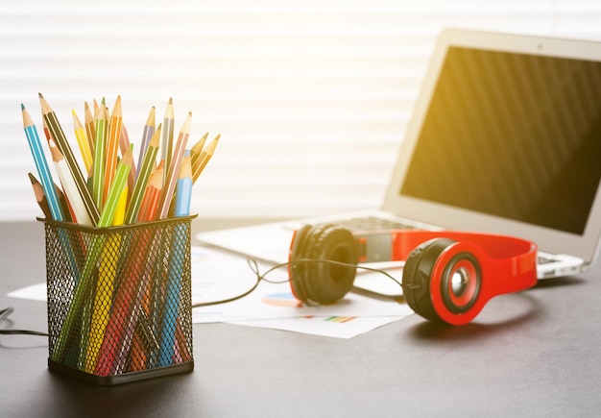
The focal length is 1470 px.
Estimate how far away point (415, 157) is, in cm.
146.5
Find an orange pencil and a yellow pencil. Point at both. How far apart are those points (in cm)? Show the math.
Orange pencil: at (174, 168), depth ≈ 96.6 cm
Yellow pencil: at (112, 147), depth ≈ 95.9 cm
Offset across the image ≈ 4.2 cm
Depth offset = 96.6 - 95.9 = 0.7 cm
Total distance = sqrt(offset across the image^2 + depth offset^2) = sqrt(4.2^2 + 0.7^2) = 4.3 cm
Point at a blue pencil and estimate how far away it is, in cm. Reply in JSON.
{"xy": [175, 268], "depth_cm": 96.3}
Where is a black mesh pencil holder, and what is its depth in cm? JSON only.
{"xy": [120, 301], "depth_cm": 93.5}
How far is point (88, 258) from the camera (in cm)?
94.0
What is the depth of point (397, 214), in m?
1.46
